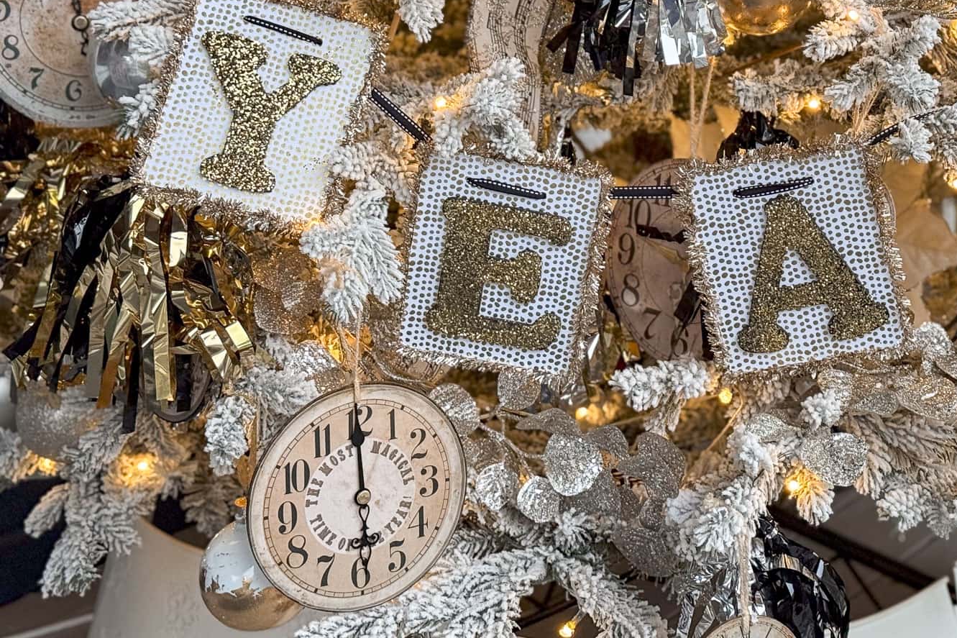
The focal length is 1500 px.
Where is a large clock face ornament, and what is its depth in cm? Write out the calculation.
Position in the image: (356, 498)
Edge pixels: (284, 592), (431, 403)
Apparent span = sqrt((431 - 284)**2 + (592 - 403)**2) = 239 px
Physical span ~ 15.6 cm
Distance = focal length * physical span / apparent span = 1500 * 15.6 / 239 = 97.9 cm
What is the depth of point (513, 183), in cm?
99.8
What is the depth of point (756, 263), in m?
1.01
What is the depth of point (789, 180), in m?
1.01
